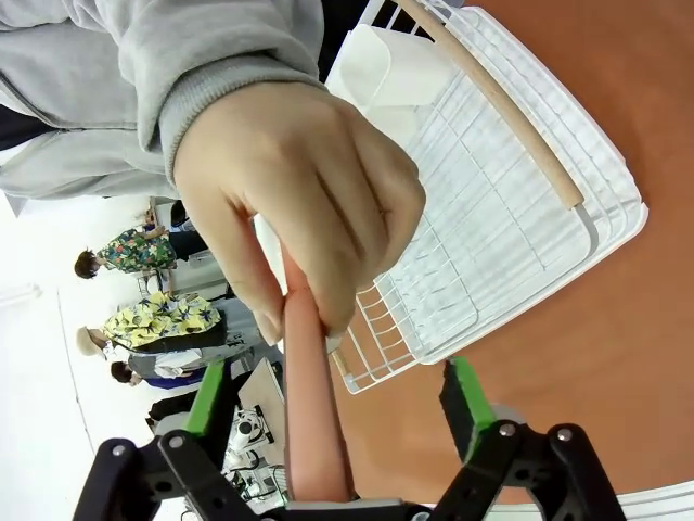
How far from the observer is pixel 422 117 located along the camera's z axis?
496mm

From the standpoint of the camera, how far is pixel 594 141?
0.301m

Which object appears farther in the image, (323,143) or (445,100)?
(445,100)

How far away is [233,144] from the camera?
0.155 metres

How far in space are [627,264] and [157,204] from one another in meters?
5.132

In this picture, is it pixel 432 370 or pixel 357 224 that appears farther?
pixel 432 370

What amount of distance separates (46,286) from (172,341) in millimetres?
3808

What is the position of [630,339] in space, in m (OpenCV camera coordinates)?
(0.284, 0.072, 0.318)

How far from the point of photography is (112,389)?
441.8 cm

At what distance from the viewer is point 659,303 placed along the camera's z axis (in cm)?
28.5

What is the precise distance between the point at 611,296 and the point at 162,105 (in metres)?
0.412

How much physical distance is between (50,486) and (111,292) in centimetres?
292.3

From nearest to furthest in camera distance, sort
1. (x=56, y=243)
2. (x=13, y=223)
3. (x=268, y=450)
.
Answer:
1. (x=268, y=450)
2. (x=13, y=223)
3. (x=56, y=243)

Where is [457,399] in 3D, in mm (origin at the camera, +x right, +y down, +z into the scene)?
(37, 44, 123)

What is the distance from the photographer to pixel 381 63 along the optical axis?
0.357 meters

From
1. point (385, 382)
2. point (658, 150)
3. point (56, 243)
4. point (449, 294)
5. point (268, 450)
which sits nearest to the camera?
point (658, 150)

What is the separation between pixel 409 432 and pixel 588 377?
1.391 feet

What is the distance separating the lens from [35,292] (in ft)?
14.291

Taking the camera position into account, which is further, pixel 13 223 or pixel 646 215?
pixel 13 223

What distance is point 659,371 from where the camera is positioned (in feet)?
0.948

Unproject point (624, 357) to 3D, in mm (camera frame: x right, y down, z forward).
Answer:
(285, 93, 327)

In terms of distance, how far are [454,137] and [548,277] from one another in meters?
0.208

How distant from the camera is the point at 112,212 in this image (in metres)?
4.292
